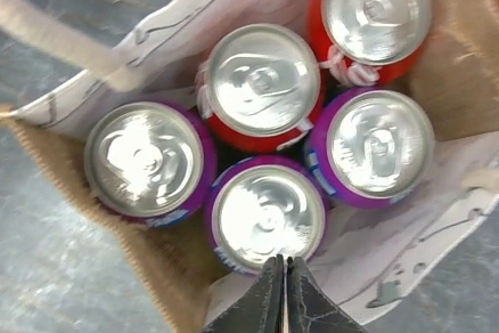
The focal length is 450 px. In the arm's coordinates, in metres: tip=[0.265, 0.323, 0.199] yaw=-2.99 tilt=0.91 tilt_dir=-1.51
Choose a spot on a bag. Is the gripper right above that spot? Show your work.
Bag: pixel (461, 55)
Going straight down, the gripper lands at: (257, 246)
Error right in the picture ≈ 0.092 m
Error up in the picture ≈ 0.098 m
Picture right, in the arm's axes = (cos(yaw), sin(yaw)) = (cos(-2.99), sin(-2.99)) = (-0.989, -0.151)
Picture up, in the arm's axes = (-sin(yaw), cos(yaw)) = (0.151, -0.989)
Move = error right * picture right + error up * picture up = 0.092 * (-0.989, -0.151) + 0.098 * (0.151, -0.989) = (-0.076, -0.111) m
New position = tip + move = (0.265, 0.323) + (-0.076, -0.111) = (0.189, 0.212) m
Distance to move = sqrt((-0.076)^2 + (-0.111)^2) = 0.135 m
Lined up (within 0.02 m)? 0.135 >= 0.02, so no
